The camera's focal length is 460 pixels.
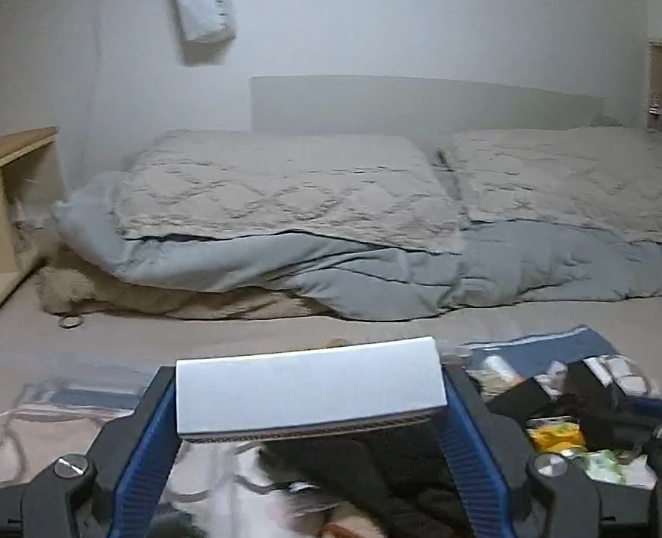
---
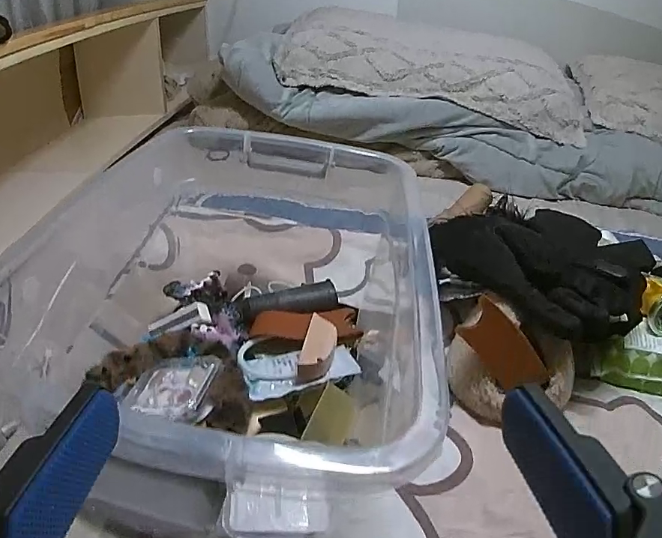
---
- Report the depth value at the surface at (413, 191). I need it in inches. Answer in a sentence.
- The camera depth at the surface at (413, 191) is 16 in.
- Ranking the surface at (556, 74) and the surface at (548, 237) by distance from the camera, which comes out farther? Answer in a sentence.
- When the surface at (556, 74) and the surface at (548, 237) are compared by camera distance, the farther is the surface at (556, 74).
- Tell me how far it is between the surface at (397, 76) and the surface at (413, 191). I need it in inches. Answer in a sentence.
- The distance separating the surface at (397, 76) and the surface at (413, 191) is roughly 23 in.
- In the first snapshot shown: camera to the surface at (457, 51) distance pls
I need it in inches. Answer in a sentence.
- The depth of the surface at (457, 51) is 46 in.
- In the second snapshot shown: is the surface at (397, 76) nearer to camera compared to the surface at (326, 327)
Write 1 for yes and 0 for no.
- 0
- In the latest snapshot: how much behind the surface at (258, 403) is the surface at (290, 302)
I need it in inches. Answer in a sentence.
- The depth gap between the surface at (258, 403) and the farther surface at (290, 302) is 5 in.
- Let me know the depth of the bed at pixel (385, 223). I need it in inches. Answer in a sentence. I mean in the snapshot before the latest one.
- Seen from the camera, the bed at pixel (385, 223) lies at a depth of 34 in.
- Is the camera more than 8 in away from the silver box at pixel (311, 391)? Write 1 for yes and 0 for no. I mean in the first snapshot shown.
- 0
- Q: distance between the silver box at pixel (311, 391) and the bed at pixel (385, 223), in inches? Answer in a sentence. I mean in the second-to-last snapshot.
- The straight-line distance between the silver box at pixel (311, 391) and the bed at pixel (385, 223) is 31 in.
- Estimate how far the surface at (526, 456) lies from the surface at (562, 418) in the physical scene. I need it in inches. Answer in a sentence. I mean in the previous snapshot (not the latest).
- The actual distance between the surface at (562, 418) and the surface at (526, 456) is close to 19 in.
